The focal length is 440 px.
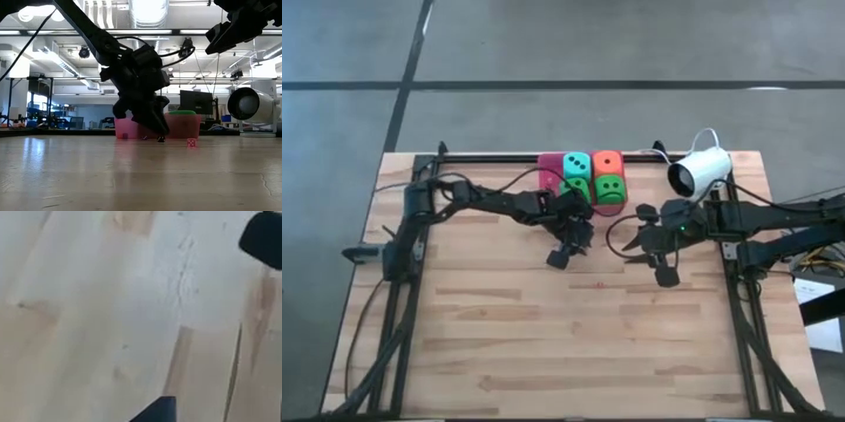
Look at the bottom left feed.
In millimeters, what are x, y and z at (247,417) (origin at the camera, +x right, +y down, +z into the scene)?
(71, 68, 287)

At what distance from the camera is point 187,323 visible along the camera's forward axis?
32.9 centimetres

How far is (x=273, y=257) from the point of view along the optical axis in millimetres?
251

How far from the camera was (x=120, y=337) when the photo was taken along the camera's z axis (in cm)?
32.4

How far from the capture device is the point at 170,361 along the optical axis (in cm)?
31.2

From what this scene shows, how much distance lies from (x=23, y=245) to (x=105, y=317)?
0.096 metres

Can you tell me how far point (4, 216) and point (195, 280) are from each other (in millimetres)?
169

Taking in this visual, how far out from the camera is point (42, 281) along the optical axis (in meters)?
0.352

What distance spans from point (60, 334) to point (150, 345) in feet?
0.211

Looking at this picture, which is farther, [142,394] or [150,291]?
[150,291]

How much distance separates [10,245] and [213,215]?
17.1 cm

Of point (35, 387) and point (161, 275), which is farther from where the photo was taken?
point (161, 275)

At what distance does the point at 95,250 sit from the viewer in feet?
1.212

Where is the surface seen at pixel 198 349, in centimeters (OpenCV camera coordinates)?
(4.2, 2.4, 31.7)

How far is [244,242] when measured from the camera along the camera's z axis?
0.848 ft

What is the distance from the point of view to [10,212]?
393mm

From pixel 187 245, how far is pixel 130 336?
99 mm

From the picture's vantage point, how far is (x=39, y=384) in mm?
304

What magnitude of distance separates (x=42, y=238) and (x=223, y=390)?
0.193 m

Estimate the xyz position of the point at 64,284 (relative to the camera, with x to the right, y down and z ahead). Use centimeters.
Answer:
(-5.7, -2.4, 35.0)
